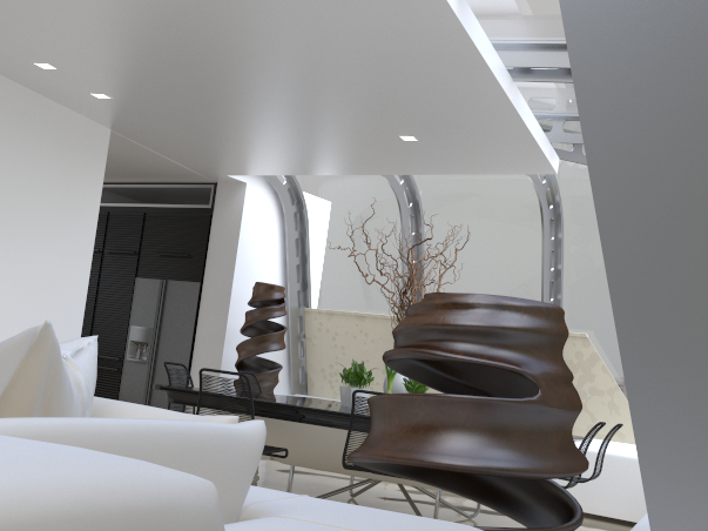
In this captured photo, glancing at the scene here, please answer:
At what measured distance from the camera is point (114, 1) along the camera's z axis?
235 inches

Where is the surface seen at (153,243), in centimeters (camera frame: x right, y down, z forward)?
(-228, -24, 1178)

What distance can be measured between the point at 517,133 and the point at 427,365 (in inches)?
190

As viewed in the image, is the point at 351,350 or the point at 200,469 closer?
the point at 200,469

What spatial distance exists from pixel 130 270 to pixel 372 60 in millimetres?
6230

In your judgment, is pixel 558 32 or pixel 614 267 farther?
pixel 558 32

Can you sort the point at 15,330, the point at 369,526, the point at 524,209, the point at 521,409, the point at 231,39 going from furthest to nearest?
the point at 524,209, the point at 15,330, the point at 231,39, the point at 521,409, the point at 369,526

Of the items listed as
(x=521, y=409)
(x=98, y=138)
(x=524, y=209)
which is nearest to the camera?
(x=521, y=409)

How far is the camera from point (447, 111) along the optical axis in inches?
289

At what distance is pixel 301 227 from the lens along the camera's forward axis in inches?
466

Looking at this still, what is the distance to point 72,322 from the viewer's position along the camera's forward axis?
9039mm

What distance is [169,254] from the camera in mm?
11561

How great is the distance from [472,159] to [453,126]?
3.28 ft

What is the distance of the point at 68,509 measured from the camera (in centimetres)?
74

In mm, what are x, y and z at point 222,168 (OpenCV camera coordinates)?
(-1324, -969, 10529)

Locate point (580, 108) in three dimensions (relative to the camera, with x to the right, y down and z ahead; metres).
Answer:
(0.09, -0.07, 0.44)

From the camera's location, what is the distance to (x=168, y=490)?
2.94ft

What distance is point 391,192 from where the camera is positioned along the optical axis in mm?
11045

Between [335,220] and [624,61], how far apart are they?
36.7 feet

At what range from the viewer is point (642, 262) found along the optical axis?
424 millimetres

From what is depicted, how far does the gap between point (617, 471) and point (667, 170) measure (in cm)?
946

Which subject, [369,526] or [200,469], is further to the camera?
[369,526]

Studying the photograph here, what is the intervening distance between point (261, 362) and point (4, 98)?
3.92 metres
